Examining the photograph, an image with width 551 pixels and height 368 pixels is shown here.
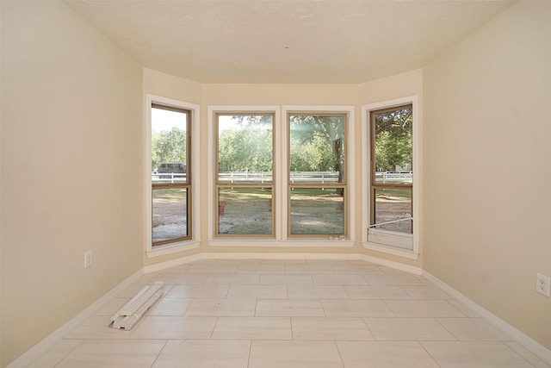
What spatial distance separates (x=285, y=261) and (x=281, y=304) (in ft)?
4.69

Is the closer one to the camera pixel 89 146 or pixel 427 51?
pixel 89 146

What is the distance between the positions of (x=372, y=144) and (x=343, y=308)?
2392 mm

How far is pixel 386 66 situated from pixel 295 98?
4.15 ft

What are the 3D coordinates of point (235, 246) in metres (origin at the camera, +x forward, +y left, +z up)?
(4.43, 0.57, -0.89)

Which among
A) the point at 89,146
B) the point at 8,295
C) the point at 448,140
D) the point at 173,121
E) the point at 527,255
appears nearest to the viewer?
the point at 8,295

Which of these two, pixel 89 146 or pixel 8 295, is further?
pixel 89 146

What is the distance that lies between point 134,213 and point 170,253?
79cm

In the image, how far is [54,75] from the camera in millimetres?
2287

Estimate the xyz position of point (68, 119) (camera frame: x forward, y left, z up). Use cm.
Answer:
(243, 163, 51)

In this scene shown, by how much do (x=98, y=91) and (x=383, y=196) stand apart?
3558 mm

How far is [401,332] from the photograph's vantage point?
240 cm

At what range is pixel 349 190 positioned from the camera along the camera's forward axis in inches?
175

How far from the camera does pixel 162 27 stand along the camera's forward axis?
272 cm

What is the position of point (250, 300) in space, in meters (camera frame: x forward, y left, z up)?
(2.98, 0.24, -1.12)

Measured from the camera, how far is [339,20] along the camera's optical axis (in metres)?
2.59

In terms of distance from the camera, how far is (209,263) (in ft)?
13.8

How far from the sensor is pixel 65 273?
2408mm

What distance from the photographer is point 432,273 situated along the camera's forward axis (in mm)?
3537

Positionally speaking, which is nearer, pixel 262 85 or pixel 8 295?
pixel 8 295

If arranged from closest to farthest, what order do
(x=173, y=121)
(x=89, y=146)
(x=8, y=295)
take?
(x=8, y=295) → (x=89, y=146) → (x=173, y=121)

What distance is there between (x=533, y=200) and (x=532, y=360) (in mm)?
1074

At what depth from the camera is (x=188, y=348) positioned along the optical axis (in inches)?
85.7
